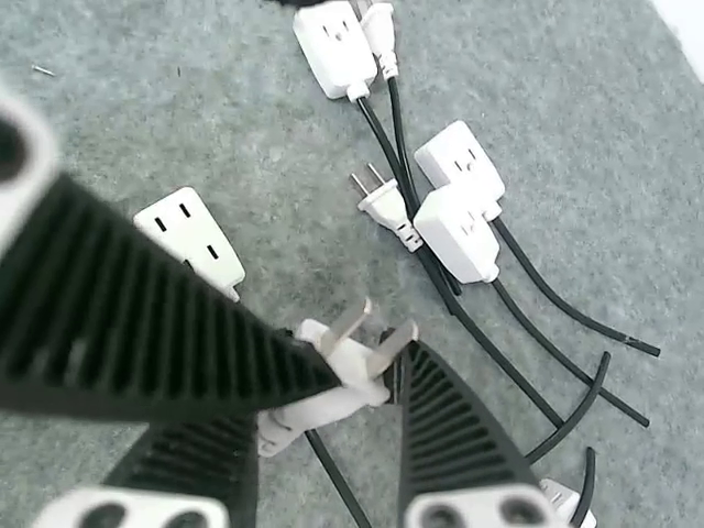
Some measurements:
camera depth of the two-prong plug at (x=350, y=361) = 11 cm
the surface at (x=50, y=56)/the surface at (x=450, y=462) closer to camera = the surface at (x=450, y=462)
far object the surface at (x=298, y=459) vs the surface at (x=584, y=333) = the surface at (x=584, y=333)
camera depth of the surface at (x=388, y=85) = 27 cm
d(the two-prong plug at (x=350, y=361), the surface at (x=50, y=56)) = 22 cm
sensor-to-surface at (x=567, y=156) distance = 32 cm
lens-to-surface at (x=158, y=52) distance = 25 cm
